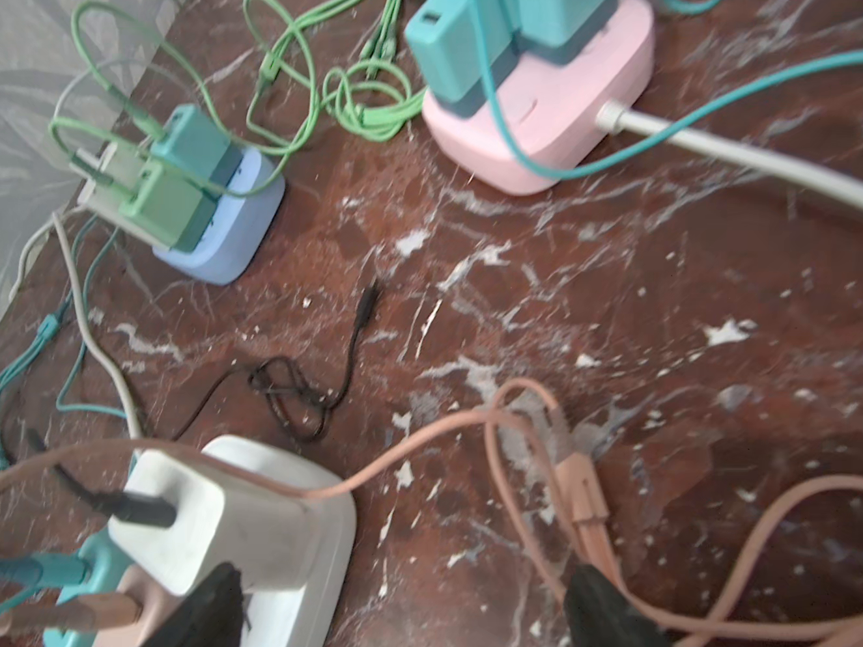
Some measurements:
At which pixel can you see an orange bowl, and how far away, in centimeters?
No orange bowl in view, so I can't say.
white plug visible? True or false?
true
